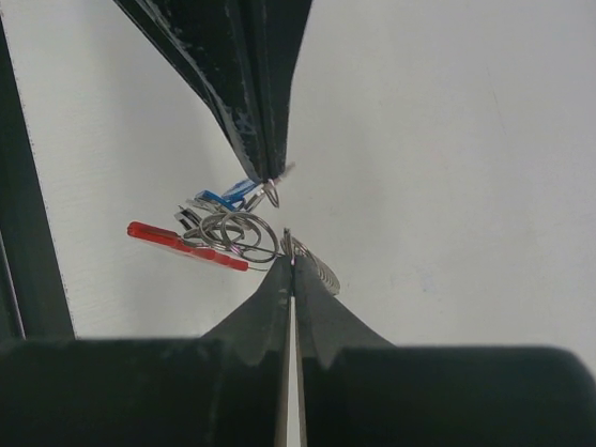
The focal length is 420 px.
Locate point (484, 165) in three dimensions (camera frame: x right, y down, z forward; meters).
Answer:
(0.194, -0.061, 0.434)

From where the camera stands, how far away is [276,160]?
0.443 feet

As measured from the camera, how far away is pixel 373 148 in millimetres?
398

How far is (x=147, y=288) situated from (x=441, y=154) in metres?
0.304

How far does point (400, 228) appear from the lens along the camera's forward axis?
1.308 feet

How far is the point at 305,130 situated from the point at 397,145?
9.4 centimetres

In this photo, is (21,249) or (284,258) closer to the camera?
(284,258)

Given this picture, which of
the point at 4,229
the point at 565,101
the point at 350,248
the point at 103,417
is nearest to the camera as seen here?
the point at 103,417

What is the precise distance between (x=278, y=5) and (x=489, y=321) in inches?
16.07

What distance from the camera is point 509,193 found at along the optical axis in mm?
440

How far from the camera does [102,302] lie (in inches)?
12.54

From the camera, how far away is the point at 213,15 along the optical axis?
8.8 cm

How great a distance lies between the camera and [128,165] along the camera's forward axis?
33.2cm

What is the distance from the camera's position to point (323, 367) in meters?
0.041

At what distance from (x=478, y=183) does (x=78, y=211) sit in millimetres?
374

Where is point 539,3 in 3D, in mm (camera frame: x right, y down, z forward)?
(281, -255, 477)

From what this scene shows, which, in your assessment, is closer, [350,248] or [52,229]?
[52,229]

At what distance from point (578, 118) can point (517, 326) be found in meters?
0.254

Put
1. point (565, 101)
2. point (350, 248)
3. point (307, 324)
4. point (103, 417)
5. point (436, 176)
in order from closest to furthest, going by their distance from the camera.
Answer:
1. point (103, 417)
2. point (307, 324)
3. point (350, 248)
4. point (436, 176)
5. point (565, 101)

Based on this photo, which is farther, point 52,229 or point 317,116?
point 317,116

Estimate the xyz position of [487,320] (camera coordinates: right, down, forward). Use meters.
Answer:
(0.190, 0.097, 0.419)

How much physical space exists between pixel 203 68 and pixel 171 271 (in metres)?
0.259

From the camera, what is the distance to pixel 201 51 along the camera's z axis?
0.310 feet
